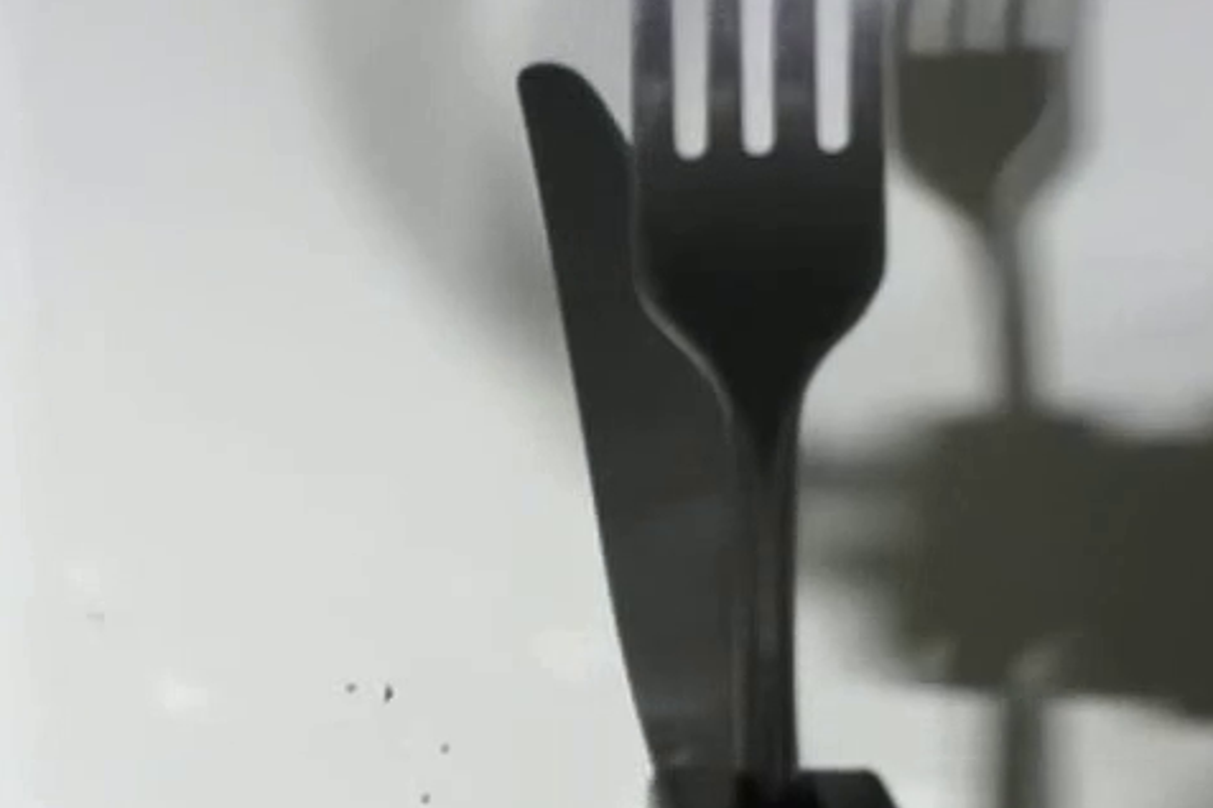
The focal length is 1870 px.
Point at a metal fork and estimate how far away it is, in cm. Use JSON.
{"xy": [753, 182], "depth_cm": 17.2}
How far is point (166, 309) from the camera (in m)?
0.249
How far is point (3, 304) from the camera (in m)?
0.252
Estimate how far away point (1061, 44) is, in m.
0.238
